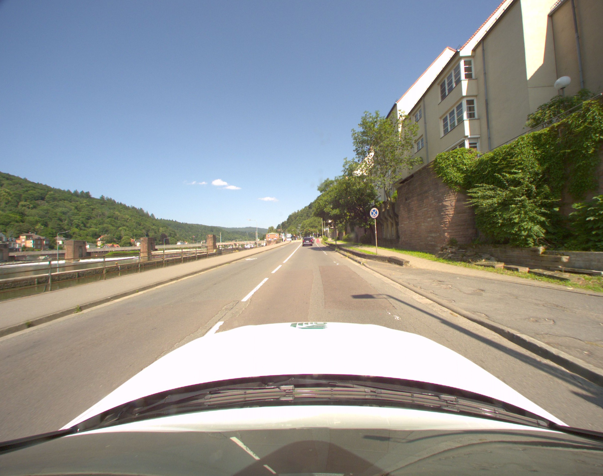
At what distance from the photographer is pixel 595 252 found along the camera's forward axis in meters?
6.07

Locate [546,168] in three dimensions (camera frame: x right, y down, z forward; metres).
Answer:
(8.35, -2.33, 7.83)

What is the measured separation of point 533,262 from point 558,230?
1.31 m

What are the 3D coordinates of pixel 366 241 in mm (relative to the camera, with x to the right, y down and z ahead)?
(7843, 616, 29197)

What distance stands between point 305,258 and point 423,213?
28.6 ft

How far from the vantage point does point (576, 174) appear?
6.94 m

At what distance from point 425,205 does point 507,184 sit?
5.40 m

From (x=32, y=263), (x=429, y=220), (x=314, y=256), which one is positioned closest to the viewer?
(x=32, y=263)

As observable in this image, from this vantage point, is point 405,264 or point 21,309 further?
point 405,264

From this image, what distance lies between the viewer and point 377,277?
8262 mm

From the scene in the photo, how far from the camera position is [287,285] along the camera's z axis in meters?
7.34

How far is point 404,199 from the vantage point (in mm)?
17352

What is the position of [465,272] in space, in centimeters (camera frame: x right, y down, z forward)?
(567, 124, 799)

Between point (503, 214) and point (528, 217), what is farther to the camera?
point (503, 214)

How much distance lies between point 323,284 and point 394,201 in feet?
52.4

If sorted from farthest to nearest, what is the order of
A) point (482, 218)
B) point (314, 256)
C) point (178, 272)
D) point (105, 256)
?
1. point (314, 256)
2. point (178, 272)
3. point (105, 256)
4. point (482, 218)

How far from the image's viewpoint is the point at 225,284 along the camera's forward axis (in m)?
8.05

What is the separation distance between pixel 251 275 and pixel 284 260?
6724mm

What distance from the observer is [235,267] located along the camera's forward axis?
13.7 metres

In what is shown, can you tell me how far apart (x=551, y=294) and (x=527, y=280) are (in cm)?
148

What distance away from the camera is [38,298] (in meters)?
6.75

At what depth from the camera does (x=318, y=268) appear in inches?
430

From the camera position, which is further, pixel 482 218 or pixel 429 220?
pixel 429 220
